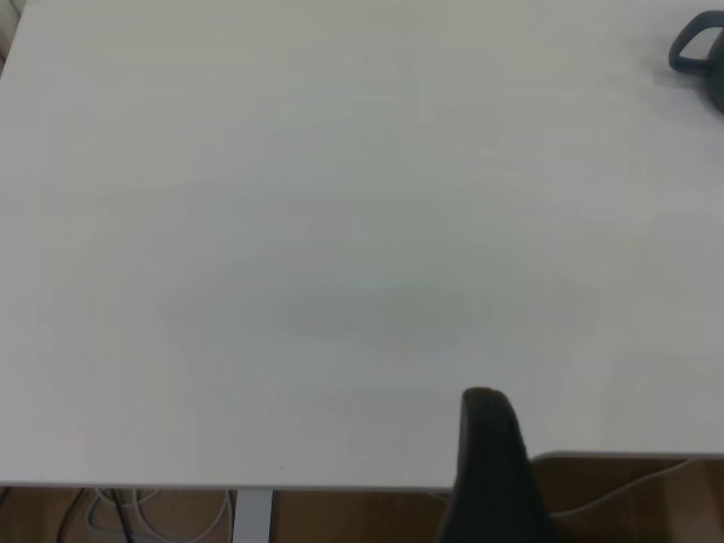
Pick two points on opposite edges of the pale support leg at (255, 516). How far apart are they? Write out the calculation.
True span ≈ 6.2 cm
Endpoints: (235, 515), (270, 517)
Span in pixels = √((270 - 235)² + (517 - 515)²) = 35 px
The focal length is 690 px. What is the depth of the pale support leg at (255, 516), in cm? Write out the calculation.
Distance from the camera = focal length · true span / span in pixels = 690 · 6.2 / 35 = 122.2 cm
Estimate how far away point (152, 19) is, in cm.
62.6
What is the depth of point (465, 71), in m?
0.596
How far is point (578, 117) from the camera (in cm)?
57.3
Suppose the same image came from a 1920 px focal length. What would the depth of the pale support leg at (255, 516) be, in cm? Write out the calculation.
Distance from the camera = focal length · true span / span in pixels = 1920 · 6.2 / 35 = 340.1 cm
